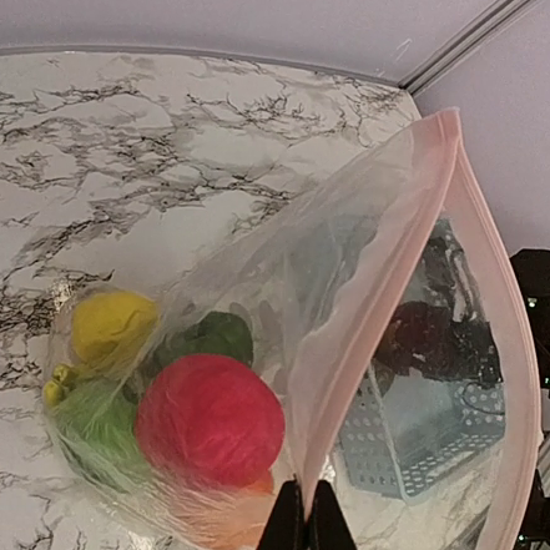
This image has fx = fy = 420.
### Report the distance the red apple @ 208,420 lies ahead of the fingertips along the gripper's heading.
0.084 m

### Do we move right or left to line up with the red apple @ 208,420?
Left

